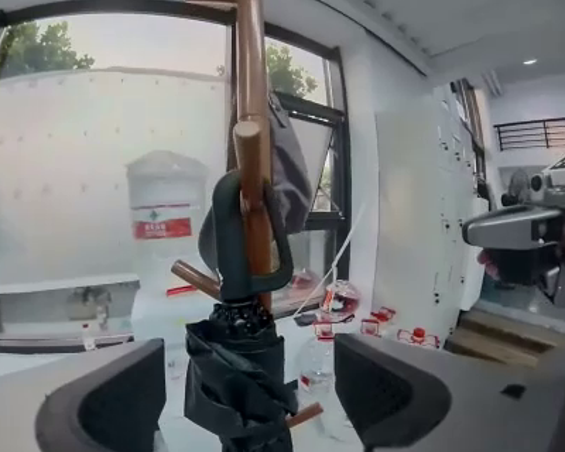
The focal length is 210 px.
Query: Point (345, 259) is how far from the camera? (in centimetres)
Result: 169.5 cm.
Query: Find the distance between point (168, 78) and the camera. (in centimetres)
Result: 99.8 cm.
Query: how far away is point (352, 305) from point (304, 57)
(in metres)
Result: 1.946 m.
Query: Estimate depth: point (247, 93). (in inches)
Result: 7.6 in.
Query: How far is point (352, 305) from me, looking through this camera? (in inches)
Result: 57.3 in.
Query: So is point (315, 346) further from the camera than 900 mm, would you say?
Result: Yes.
